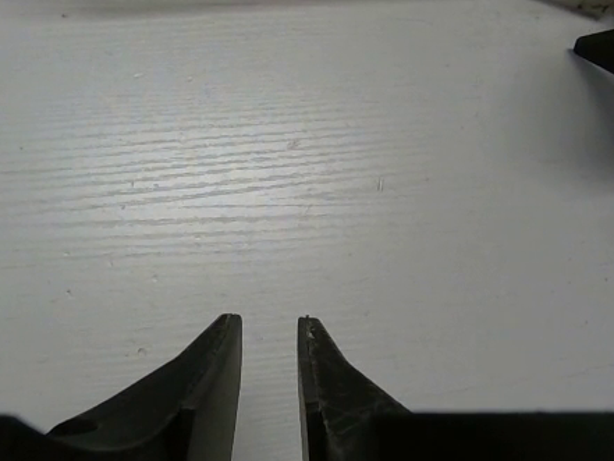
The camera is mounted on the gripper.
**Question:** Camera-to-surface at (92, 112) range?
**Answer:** approximately 25.7 cm

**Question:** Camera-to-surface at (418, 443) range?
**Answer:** approximately 3.3 cm

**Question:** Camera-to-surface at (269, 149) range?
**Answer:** approximately 27.4 cm

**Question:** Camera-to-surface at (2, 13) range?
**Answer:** approximately 25.5 cm

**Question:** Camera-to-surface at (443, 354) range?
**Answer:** approximately 27.9 cm

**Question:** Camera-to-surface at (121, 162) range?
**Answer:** approximately 25.7 cm

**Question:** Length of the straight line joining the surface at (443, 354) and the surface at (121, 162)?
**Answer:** approximately 18.5 cm

